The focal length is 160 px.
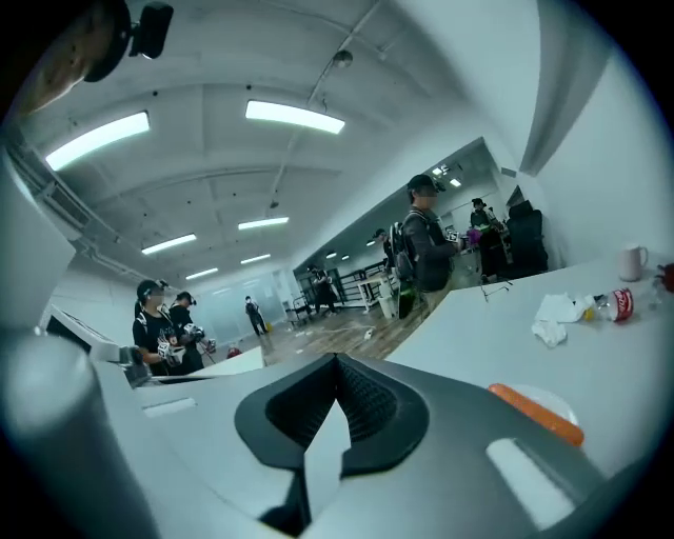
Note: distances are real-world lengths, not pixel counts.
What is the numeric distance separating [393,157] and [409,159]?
312 mm

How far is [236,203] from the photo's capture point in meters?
3.139

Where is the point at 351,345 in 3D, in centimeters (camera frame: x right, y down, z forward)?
(21.8, 105.7, 213.5)

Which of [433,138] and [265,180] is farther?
[265,180]

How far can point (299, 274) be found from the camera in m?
5.076

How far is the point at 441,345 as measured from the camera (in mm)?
397

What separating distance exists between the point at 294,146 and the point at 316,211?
2.129m

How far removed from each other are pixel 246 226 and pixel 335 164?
2320mm

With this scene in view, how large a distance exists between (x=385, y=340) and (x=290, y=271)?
423.7 centimetres

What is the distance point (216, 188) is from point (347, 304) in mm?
4227

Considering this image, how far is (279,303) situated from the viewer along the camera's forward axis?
16.551 feet

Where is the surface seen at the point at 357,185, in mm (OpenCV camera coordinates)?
(454, -1797, 3092)

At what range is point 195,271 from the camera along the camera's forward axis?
14.199ft

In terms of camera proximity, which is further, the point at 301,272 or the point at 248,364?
the point at 301,272

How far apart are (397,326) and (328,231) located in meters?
2.987

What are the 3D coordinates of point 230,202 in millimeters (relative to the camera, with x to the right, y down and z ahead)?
(-2341, -1525, 2997)

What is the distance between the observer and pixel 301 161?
2.645 m

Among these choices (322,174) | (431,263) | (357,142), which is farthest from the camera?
(322,174)

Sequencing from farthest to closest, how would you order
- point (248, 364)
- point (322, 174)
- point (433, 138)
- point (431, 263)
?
point (322, 174) > point (433, 138) > point (431, 263) > point (248, 364)

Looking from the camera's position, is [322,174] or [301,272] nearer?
[322,174]

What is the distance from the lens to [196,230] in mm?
3237

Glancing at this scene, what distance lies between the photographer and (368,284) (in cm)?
374.9

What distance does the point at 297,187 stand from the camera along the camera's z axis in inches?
136.49
